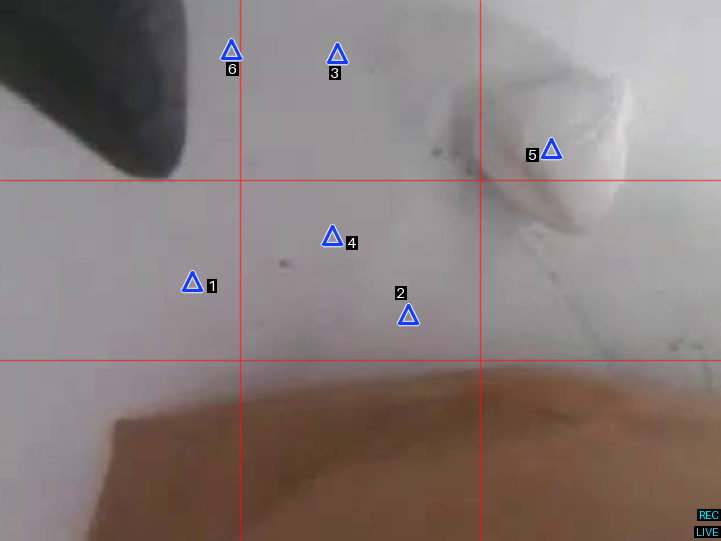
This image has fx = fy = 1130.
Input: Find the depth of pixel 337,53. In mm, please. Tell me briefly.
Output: 174 mm, roughly.
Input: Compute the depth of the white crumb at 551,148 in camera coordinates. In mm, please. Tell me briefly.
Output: 168 mm.
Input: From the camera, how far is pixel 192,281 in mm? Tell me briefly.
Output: I'd estimate 188 mm.
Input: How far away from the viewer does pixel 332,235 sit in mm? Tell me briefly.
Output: About 184 mm from the camera.
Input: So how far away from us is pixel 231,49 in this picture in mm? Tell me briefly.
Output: Somewhere near 175 mm.
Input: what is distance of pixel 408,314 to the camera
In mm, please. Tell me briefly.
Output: It's about 189 mm away.
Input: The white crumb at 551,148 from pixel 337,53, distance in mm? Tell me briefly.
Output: They're about 35 mm apart.
